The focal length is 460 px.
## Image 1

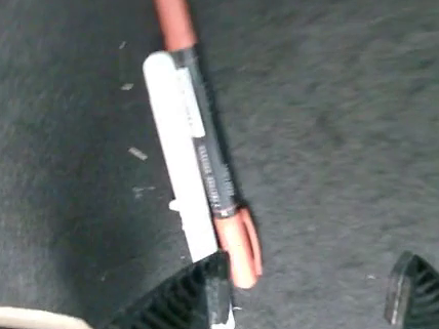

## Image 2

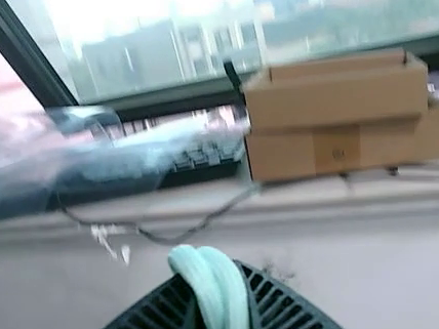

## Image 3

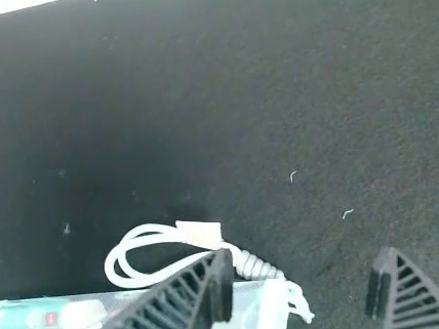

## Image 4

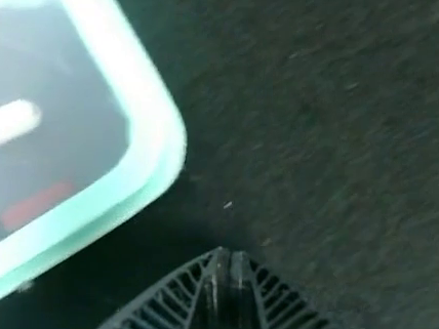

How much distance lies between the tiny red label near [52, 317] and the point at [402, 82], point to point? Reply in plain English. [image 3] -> From the tiny red label near [52, 317] to the point at [402, 82] it is 0.297 m.
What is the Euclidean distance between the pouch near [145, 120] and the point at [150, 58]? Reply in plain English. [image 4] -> Between the pouch near [145, 120] and the point at [150, 58], the distance is 0.038 m.
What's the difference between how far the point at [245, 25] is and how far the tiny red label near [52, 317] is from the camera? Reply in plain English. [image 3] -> The point at [245, 25] is farther from the camera than the tiny red label near [52, 317] by 0.062 m.
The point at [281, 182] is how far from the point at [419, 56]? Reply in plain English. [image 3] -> Going straight from the point at [419, 56] to the point at [281, 182] covers 0.135 m.
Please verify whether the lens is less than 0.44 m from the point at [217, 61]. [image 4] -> yes
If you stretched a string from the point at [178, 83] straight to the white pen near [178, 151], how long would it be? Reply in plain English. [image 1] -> The distance from the point at [178, 83] to the white pen near [178, 151] is 0.030 m.
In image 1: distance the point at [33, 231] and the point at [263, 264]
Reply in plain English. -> The 3D distance between the point at [33, 231] and the point at [263, 264] comes to 0.116 m.
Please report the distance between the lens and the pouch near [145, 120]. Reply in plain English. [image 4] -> From the lens, the pouch near [145, 120] is about 0.158 m away.
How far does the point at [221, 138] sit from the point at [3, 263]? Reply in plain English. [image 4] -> As the crow flies, the point at [3, 263] to the point at [221, 138] is 0.083 m.
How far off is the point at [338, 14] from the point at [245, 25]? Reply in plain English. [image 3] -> The distance separating the point at [245, 25] and the point at [338, 14] is roughly 0.074 m.
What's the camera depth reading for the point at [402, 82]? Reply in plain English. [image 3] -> Measured from the camera, the point at [402, 82] is 0.330 m away.
